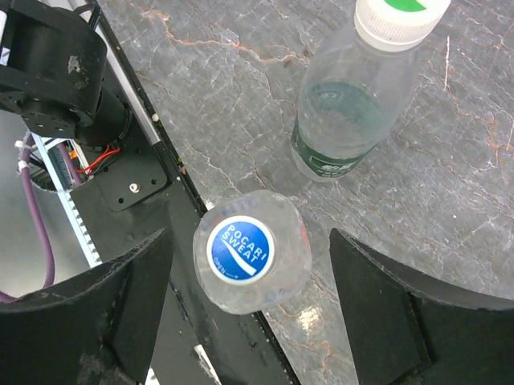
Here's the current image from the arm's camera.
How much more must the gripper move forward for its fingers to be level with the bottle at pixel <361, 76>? ~0.061 metres
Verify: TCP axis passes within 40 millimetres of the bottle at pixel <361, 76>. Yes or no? no
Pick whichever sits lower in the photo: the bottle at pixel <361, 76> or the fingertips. the fingertips
